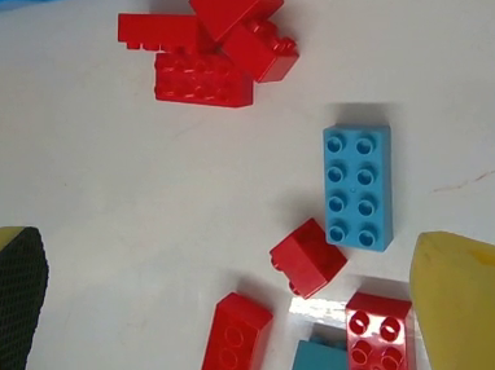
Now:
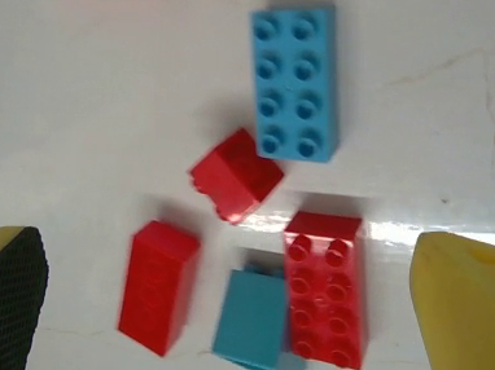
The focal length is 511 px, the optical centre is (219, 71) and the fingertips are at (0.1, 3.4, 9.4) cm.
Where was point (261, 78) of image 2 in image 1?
[330, 180]
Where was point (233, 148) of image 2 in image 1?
[306, 234]
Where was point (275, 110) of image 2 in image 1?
[341, 207]
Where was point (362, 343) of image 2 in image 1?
out of view
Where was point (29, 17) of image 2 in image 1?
[141, 118]
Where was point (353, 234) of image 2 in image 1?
[404, 314]
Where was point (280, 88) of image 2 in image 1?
[346, 189]
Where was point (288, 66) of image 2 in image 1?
[352, 172]
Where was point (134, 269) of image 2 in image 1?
[215, 334]
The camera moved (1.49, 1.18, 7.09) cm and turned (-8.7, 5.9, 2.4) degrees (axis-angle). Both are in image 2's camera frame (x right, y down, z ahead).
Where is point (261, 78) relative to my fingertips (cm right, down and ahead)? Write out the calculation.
Same point in image 1: (330, 180)
Lens distortion: small, but the parallax is too slight for a reliable depth
Depth by eye: about 21.1 cm
Right of the camera = (x - centre x) * depth / focal length = (261 - 219) * 21.1 / 511 = 1.7 cm
Down from the camera = (y - centre y) * depth / focal length = (78 - 71) * 21.1 / 511 = 0.3 cm
From the fingertips = (right, down, depth) - fingertips = (1.7, 0.3, 21.1) - (0.1, 3.4, 9.4) = (1.6, -3.1, 11.7) cm
Is that point where the fingertips would close? no
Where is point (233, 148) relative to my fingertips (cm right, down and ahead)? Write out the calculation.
Same point in image 1: (306, 234)
Lens distortion: small
With the camera's turn undone = (306, 234) rotated by (8.7, -5.9, -2.4) degrees = (255, 148)
Disparity in x = 255 - 233 = 22 px
Pixels from centre = 255 - 219 = 36 px
Depth = (focal length * move right - pixels from centre * move ahead) / disparity = (511 * 1.49 - 36 * 7.09) / 22 = (761.39 - 255.24) / 22 = 506.15 / 22 = 23.0 cm
Right of the camera = (x - centre x) * depth / focal length = (233 - 219) * 23.0 / 511 = 0.6 cm
Down from the camera = (y - centre y) * depth / focal length = (148 - 71) * 23.0 / 511 = 3.5 cm
From the fingertips = (right, down, depth) - fingertips = (0.6, 3.5, 23.0) - (0.1, 3.4, 9.4) = (0.5, 0.1, 13.6) cm
Is that point where the fingertips would close? no
